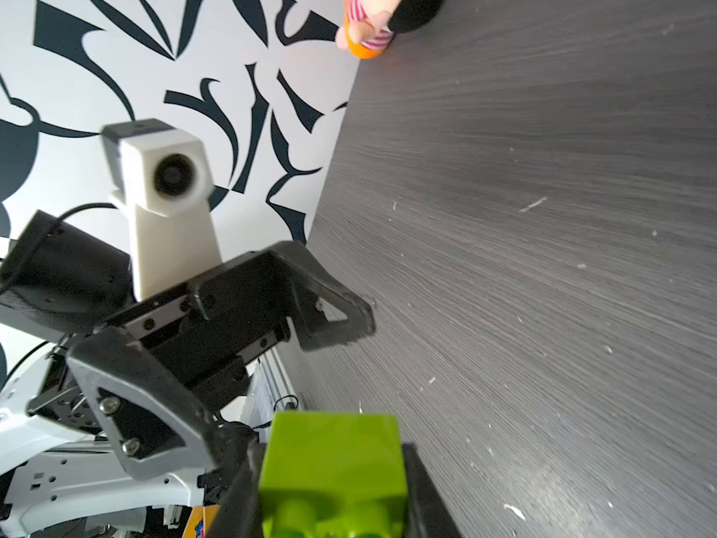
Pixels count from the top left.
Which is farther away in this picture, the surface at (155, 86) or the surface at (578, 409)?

The surface at (155, 86)

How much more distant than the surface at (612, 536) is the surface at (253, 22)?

36.7 cm

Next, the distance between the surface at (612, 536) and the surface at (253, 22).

72.4 cm

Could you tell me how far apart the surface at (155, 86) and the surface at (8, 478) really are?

52.0 cm

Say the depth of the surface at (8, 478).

35.1 cm

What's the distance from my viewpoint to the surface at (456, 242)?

35.3 cm

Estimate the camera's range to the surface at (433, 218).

38.7 cm

